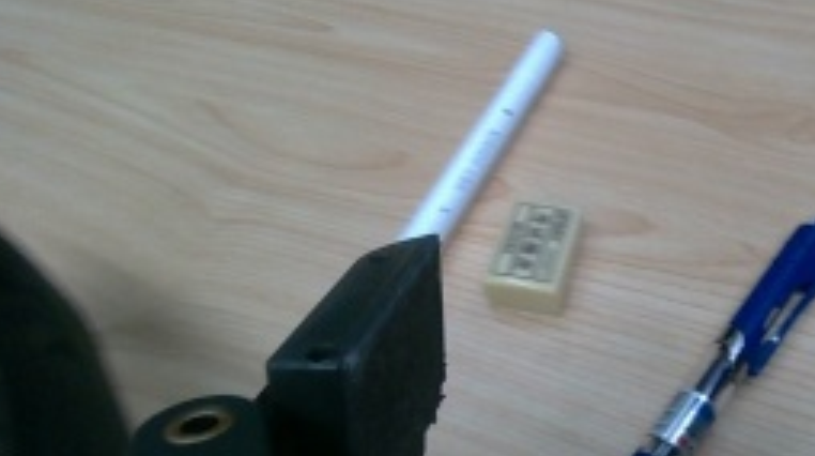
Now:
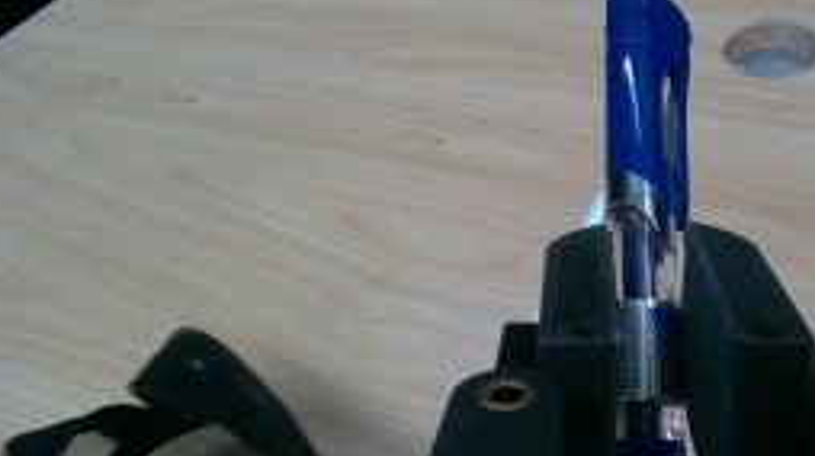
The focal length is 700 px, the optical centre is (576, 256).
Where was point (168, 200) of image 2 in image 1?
out of view
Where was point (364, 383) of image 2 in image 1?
[200, 292]
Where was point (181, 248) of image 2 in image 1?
out of view
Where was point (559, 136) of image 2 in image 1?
[466, 28]
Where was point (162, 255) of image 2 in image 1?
out of view
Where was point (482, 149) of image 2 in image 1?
[376, 39]
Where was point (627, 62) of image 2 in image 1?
moved
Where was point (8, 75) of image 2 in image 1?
out of view
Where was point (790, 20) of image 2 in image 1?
out of view
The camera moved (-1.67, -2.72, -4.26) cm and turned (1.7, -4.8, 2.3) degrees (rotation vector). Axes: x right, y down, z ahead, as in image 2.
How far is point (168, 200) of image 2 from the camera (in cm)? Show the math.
Match in image 1: out of view, so can't triangulate
Depth ~ 36.2 cm
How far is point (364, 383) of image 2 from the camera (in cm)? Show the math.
Match in image 1: (200, 292)
Lens distortion: small
Without the rotation = (200, 292) rotated by (-1.7, 4.8, -2.3) degrees = (274, 324)
Parallax in x = 274 - 364 = -90 px
Pixels from centre = 274 - 576 = -302 px
Depth = (focal length * move right - pixels from centre * move ahead) / parallax = (700 * (-1.67) - (-302) * (-4.26)) / (-90) = (-1169 - 1286.52) / (-90) = -2455.52 / (-90) = 27.3 cm
